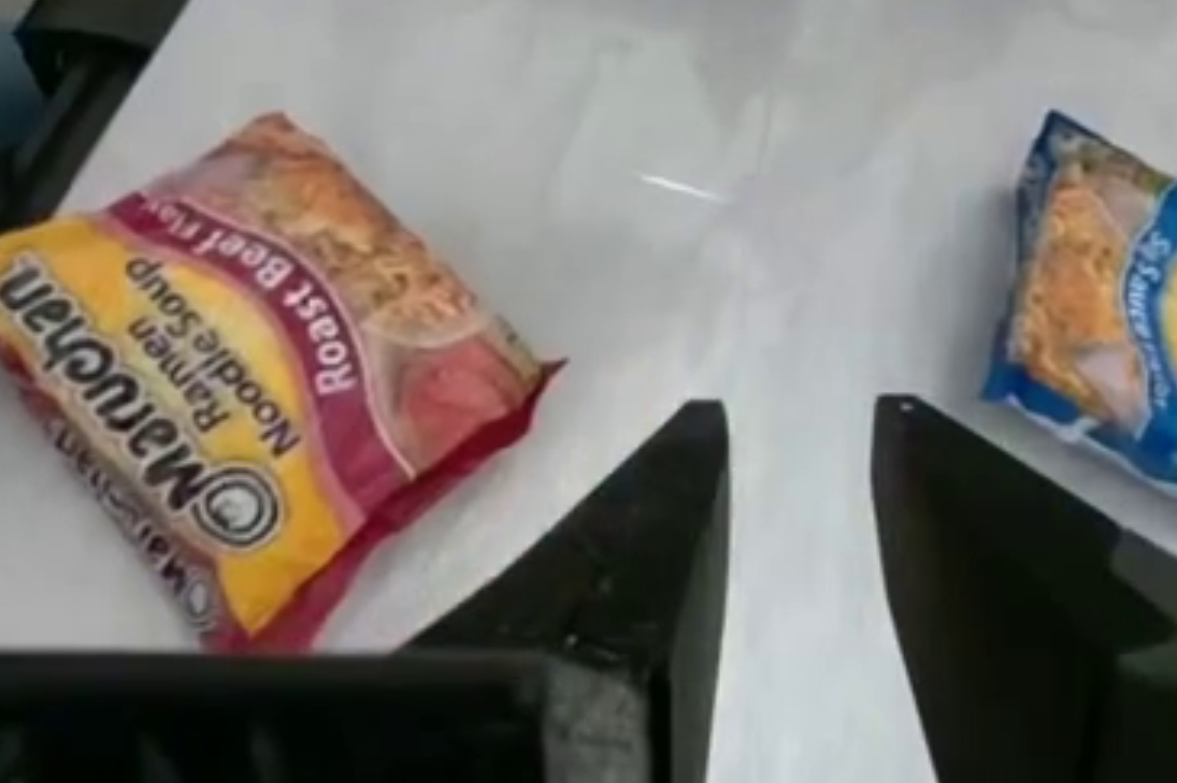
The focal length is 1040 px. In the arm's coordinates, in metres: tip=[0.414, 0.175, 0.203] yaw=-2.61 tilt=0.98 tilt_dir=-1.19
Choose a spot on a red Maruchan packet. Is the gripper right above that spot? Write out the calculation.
Red Maruchan packet: at (272, 372)
Going straight down, the gripper lands at: (565, 760)
Gap right in the image: about -0.086 m
Gap up in the image: about 0.078 m
Image right, in the arm's axes = (cos(yaw), sin(yaw)) = (cos(-2.61), sin(-2.61)) = (-0.862, -0.507)
Image up, in the arm's axes = (-sin(yaw), cos(yaw)) = (0.507, -0.862)
Move = gap right * image right + gap up * image up = -0.086 * (-0.862, -0.507) + 0.078 * (0.507, -0.862) = (0.114, -0.024) m
Goal = tip + move = (0.414, 0.175) + (0.114, -0.024) = (0.528, 0.151) m
Distance to move = sqrt(0.114^2 + (-0.024)^2) = 0.116 m
Lined up (within 0.02 m)? 0.116 >= 0.02, so no
